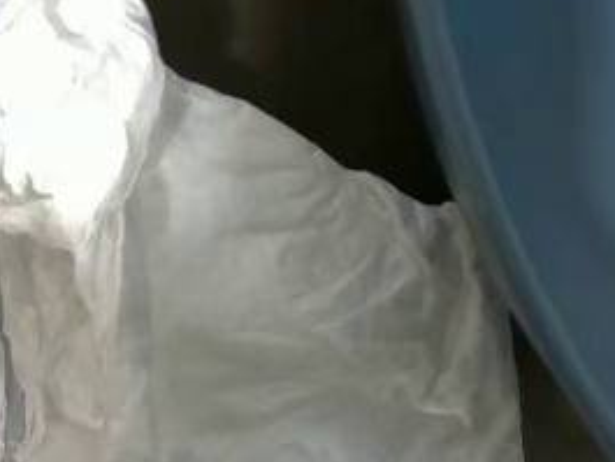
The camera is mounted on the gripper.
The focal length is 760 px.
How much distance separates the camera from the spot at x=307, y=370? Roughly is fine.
10 centimeters
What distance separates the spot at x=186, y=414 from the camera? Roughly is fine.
9 centimeters
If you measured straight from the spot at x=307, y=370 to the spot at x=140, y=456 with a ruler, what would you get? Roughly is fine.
2 centimeters
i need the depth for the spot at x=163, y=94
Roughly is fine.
10 centimeters
